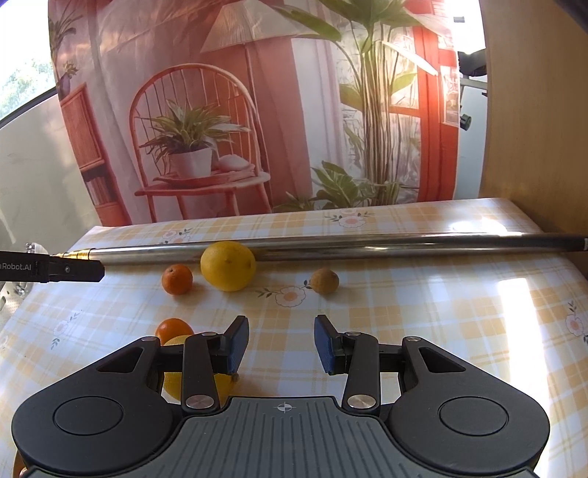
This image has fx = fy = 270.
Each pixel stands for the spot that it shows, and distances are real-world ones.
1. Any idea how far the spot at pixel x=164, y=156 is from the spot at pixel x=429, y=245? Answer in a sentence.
That's roughly 0.738m.
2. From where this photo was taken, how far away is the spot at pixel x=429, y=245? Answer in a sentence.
I'd say 0.280m.
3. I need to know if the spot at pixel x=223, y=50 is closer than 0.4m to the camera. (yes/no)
No.
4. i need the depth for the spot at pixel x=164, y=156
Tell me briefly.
Close to 0.726m.
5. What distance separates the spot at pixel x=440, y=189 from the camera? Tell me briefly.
Roughly 0.606m from the viewpoint.
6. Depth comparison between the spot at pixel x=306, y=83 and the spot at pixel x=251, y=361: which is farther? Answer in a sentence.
That would be the spot at pixel x=306, y=83.
